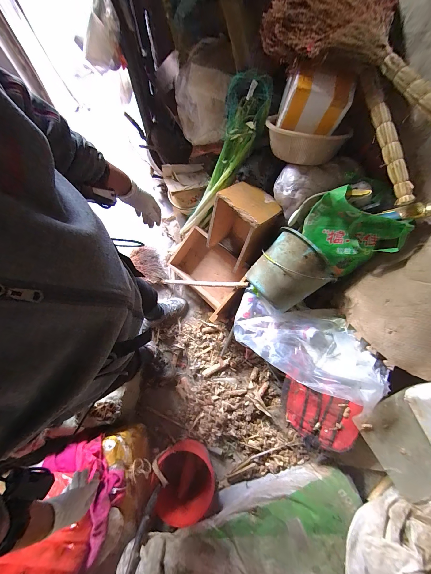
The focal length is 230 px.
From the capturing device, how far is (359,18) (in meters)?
0.610

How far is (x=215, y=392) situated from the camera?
120.1 centimetres

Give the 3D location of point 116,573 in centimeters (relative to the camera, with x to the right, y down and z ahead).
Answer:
(-30.2, 87.7, 70.4)

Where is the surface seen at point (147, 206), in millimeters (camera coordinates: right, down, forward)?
(-170, -202, 574)

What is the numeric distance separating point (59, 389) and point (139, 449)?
98.0cm

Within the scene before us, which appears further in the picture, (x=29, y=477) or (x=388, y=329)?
(x=388, y=329)

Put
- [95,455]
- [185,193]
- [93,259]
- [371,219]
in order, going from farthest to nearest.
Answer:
[185,193]
[95,455]
[371,219]
[93,259]

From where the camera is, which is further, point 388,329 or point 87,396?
point 388,329

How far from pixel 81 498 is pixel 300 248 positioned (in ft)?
2.877

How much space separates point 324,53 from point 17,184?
838 mm

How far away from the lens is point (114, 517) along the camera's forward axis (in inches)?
28.97

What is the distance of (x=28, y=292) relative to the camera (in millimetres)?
165

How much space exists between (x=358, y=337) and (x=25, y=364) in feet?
3.033

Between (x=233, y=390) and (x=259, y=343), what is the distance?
461 mm

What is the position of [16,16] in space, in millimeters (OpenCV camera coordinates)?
(-1119, -1518, 1291)

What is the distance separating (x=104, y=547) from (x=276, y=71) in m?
1.626

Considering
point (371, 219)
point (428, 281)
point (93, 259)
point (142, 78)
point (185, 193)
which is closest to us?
point (93, 259)

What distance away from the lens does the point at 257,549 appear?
644 mm

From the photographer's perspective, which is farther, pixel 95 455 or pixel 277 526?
pixel 95 455

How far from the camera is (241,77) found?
81.9cm

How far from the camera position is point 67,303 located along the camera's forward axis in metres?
0.193

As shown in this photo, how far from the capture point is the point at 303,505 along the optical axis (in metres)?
0.692

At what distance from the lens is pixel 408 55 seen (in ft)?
2.258
